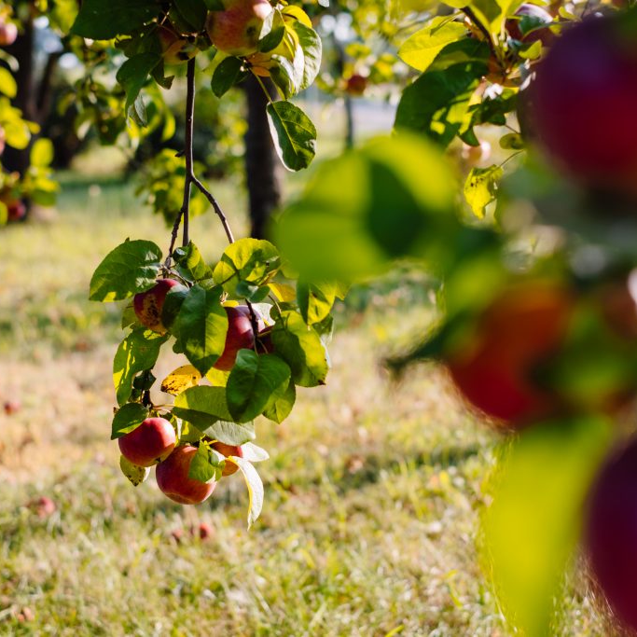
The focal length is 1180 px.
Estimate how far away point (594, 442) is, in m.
0.793
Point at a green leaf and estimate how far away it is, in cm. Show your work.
Position in the image: (200, 327)
Opposite edges: (199, 370), (203, 287)
Apparent size = √((203 - 199)² + (370 - 287)²) = 83 px
Real size ≈ 9.4 cm
Depth = focal length · real size / apparent size = 1180 · 9.4 / 83 = 133.6 cm
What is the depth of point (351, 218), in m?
0.818
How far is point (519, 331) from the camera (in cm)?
80.4
